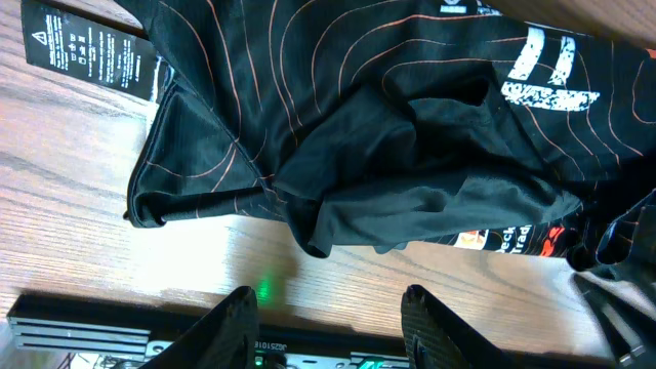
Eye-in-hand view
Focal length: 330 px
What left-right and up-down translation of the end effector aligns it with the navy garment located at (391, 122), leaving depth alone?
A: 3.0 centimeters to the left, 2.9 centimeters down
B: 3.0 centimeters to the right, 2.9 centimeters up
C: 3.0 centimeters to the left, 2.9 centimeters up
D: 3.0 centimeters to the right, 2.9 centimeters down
B
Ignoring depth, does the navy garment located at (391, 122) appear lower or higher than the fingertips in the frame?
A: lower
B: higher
B
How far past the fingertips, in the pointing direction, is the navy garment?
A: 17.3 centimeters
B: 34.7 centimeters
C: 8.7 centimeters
C
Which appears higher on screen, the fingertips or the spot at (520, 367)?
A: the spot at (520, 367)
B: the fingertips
B
